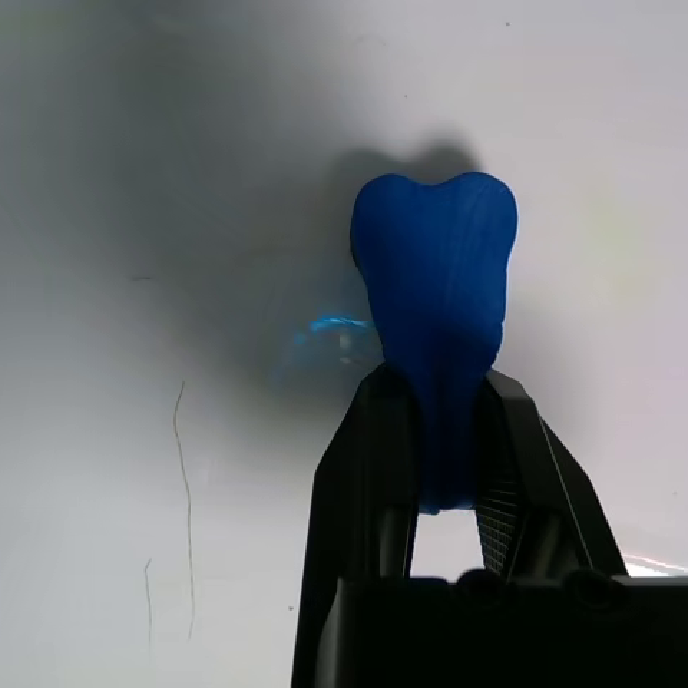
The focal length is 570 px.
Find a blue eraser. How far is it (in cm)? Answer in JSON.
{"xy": [429, 244], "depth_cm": 12.0}
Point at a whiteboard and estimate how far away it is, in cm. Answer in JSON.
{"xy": [175, 151], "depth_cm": 12.6}
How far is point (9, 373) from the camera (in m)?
0.126
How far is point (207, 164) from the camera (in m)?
0.129
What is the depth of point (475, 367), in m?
0.119
